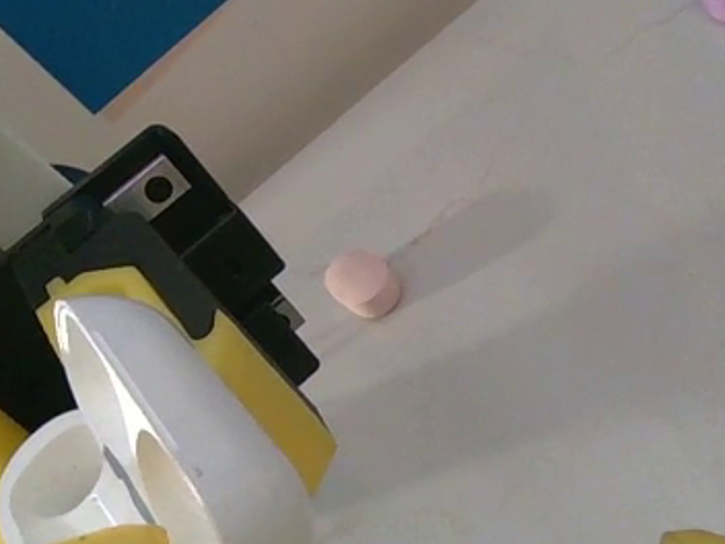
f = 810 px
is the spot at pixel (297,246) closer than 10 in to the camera no
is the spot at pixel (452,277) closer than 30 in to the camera yes
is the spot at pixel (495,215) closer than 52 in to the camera yes
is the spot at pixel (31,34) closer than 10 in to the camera no
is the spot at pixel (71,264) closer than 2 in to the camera no
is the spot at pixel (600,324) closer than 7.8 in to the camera no
